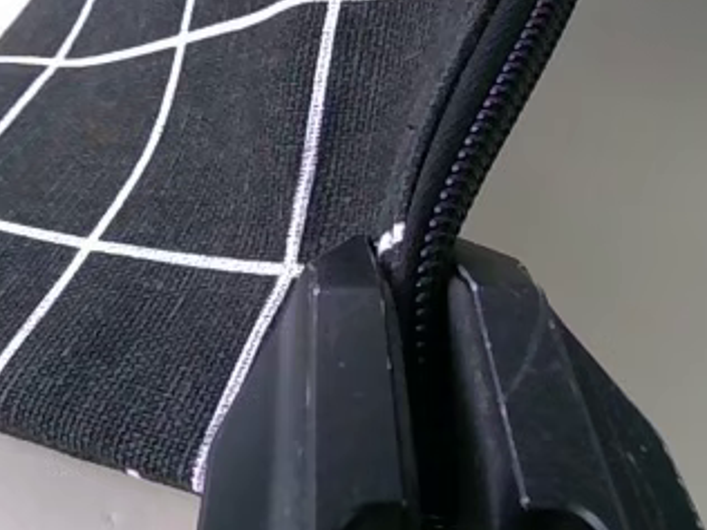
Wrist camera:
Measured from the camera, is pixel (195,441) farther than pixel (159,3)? nope
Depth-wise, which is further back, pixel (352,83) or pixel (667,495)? pixel (352,83)
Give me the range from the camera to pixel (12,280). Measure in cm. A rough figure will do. 13 centimeters
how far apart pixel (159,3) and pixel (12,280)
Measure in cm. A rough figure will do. 6 centimeters
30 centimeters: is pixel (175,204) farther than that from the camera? nope
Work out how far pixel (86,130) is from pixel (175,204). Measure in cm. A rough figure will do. 3 centimeters
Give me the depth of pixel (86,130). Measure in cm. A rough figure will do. 15 centimeters
